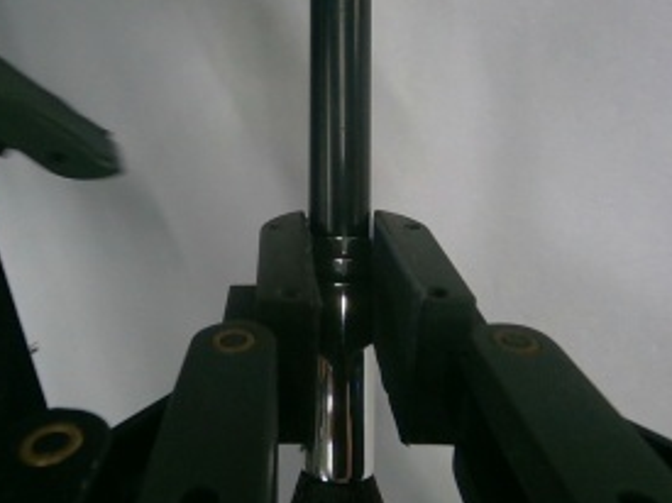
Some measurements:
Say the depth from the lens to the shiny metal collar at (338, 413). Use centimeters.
9.1cm
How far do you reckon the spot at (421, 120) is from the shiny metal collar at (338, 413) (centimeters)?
10.3cm
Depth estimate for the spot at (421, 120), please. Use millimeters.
164mm
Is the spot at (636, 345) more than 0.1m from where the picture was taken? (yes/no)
yes
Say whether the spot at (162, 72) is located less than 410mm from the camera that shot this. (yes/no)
yes
